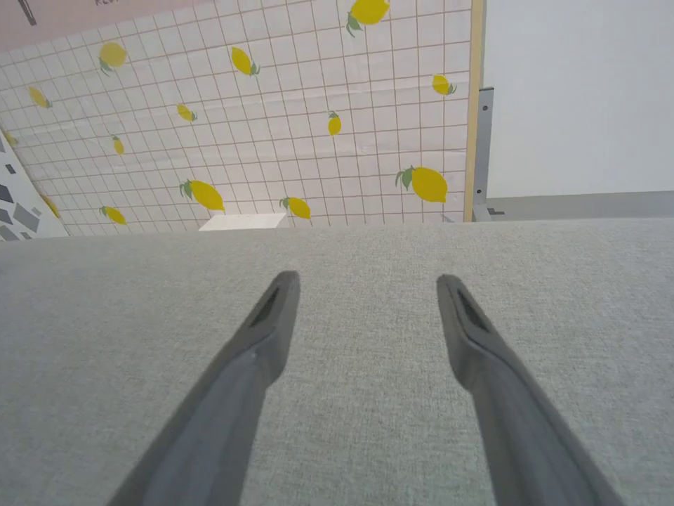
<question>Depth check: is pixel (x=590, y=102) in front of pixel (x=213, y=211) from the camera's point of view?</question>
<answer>Yes.</answer>
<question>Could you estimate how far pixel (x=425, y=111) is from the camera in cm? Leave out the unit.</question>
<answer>71.3</answer>
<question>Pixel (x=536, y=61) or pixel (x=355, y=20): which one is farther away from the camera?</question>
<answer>pixel (x=536, y=61)</answer>
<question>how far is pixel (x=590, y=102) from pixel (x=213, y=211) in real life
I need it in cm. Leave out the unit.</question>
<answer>100.1</answer>
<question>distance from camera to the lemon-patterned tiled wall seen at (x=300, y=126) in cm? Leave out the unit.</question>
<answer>79.7</answer>
